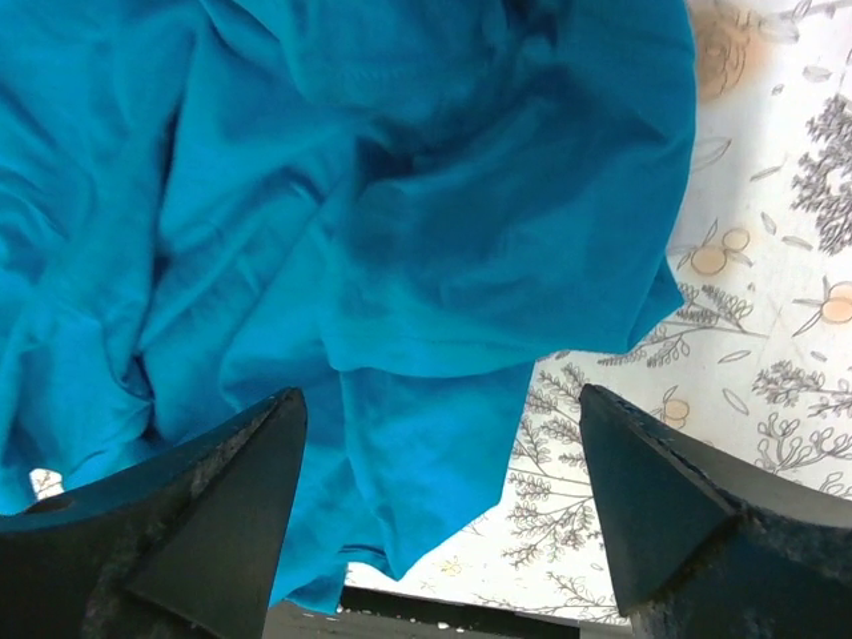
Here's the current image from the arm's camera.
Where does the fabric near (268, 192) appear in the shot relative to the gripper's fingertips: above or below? Above
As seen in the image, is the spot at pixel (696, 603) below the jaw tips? Yes
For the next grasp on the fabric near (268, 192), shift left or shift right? Left
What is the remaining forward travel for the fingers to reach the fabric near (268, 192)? Roughly 10 cm
